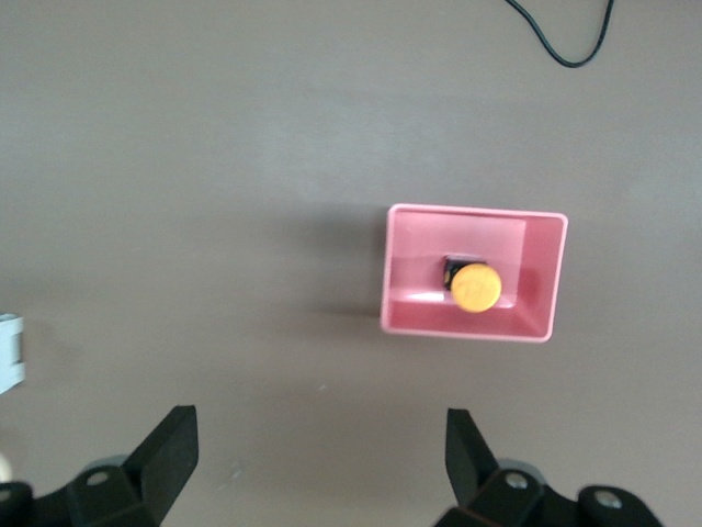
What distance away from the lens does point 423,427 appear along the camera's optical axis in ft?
1.493

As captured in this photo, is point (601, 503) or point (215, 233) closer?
point (601, 503)

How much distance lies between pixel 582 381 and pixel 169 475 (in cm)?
43.3

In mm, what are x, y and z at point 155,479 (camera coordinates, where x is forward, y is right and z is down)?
(118, -56, 60)

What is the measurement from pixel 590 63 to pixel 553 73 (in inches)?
1.34

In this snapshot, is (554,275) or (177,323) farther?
(177,323)

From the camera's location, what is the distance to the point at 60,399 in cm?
46.5

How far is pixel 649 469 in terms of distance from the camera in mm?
453

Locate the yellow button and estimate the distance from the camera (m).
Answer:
(475,287), 0.338 m

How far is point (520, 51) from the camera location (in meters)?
0.384

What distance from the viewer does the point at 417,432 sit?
0.456 meters

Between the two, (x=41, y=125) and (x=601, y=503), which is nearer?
(x=601, y=503)

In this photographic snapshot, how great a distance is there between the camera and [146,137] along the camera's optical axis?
1.347ft

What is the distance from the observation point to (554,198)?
407mm

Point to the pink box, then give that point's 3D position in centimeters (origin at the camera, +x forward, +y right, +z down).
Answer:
(465, 325), at (38.2, 10.1, 5.4)

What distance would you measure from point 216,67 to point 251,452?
400 millimetres

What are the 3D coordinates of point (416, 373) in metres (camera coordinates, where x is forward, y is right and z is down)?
(0.445, 0.065, 0.114)

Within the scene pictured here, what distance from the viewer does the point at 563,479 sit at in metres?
0.459

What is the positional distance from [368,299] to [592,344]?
0.772ft
